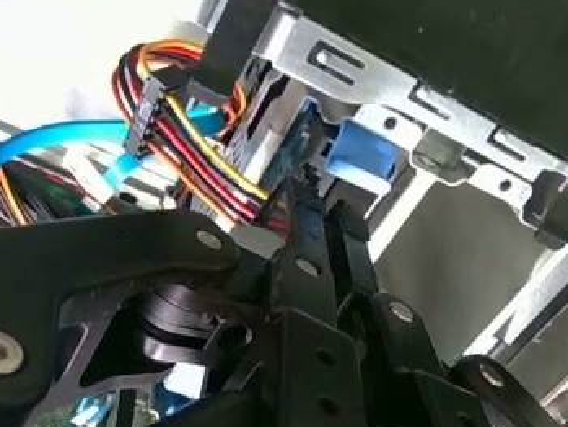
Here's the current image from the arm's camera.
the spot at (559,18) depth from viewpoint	131 mm
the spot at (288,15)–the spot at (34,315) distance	82 mm
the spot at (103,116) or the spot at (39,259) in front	the spot at (39,259)
